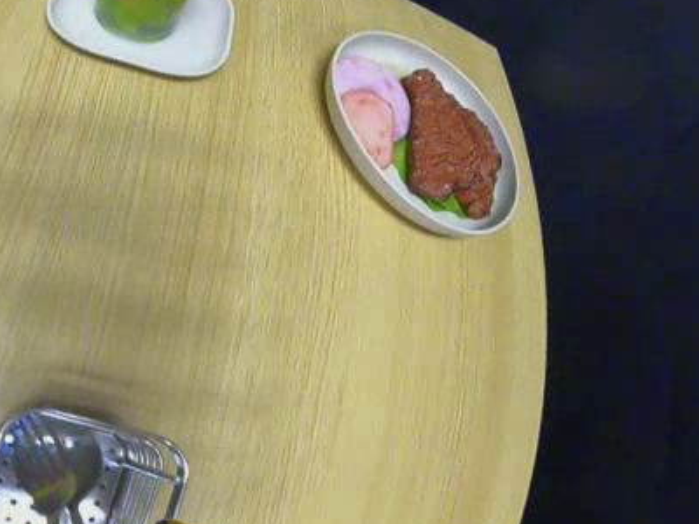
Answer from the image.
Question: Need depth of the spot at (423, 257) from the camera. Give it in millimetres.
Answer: About 434 mm from the camera.

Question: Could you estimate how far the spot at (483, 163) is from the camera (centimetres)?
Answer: About 46.6 cm from the camera.

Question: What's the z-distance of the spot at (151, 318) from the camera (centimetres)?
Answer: 30.2 cm.

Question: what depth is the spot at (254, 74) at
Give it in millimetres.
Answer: I'd estimate 409 mm.

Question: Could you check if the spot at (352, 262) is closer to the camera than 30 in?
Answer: Yes.

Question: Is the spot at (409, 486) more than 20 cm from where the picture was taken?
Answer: Yes.

